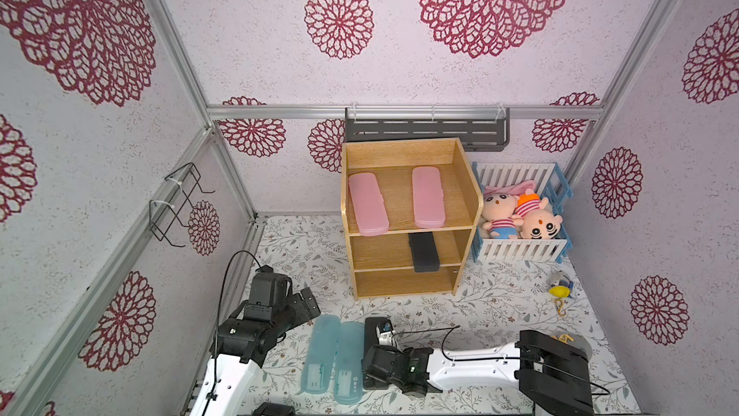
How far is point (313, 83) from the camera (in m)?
0.902
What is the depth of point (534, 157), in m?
1.110
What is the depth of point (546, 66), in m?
0.874
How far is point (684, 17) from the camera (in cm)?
71.9
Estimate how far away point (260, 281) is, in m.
0.549
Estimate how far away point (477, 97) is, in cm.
94.6
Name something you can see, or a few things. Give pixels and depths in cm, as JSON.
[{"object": "blue white toy crib", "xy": [526, 213], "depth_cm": 106.5}, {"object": "pink striped plush doll", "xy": [499, 201], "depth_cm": 104.9}, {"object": "yellow grey keychain toy", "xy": [561, 290], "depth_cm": 97.0}, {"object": "orange hat plush doll", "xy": [534, 219], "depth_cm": 104.4}]
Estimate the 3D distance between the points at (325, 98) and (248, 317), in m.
0.681
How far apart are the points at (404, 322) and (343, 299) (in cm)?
20.5
